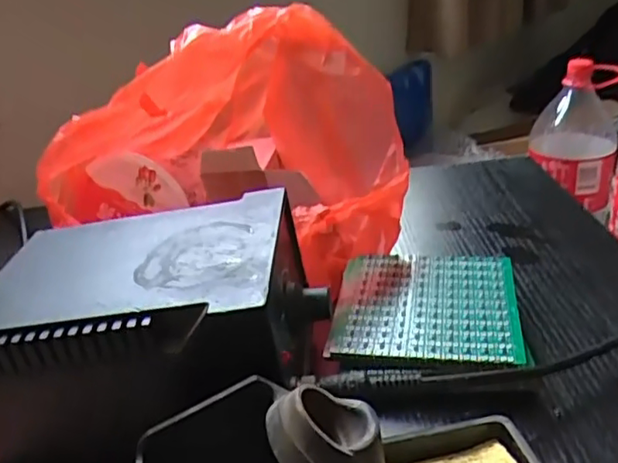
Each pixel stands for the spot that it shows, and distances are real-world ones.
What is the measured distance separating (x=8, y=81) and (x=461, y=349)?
466 millimetres

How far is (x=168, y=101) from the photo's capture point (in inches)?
17.09

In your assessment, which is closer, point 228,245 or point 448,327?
point 228,245

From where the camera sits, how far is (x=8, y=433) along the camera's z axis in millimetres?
253

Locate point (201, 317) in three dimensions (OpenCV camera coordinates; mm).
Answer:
(-41, 33, 234)

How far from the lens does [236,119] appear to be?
0.487 m

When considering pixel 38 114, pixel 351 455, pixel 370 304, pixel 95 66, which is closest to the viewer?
pixel 351 455

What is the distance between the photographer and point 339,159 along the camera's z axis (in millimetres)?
582

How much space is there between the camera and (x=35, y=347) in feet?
0.792

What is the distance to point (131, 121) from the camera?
14.75 inches

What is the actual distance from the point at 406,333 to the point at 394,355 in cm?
1.6

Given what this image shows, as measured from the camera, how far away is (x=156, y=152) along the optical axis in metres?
0.462

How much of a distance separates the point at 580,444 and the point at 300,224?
178 mm

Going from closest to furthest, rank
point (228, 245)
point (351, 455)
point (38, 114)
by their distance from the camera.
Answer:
point (351, 455) < point (228, 245) < point (38, 114)

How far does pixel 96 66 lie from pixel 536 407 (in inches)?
16.23

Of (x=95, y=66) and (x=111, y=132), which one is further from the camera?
(x=95, y=66)

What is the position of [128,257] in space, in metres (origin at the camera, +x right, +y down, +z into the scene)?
(-0.083, 0.012, 0.282)

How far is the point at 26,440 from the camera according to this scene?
0.254m

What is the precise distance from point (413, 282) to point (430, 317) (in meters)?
0.034

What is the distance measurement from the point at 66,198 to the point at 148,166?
6.6 cm

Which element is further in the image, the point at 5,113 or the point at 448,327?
the point at 5,113

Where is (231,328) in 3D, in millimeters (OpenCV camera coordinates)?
(-30, 37, 237)

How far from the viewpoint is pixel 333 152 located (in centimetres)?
56.3
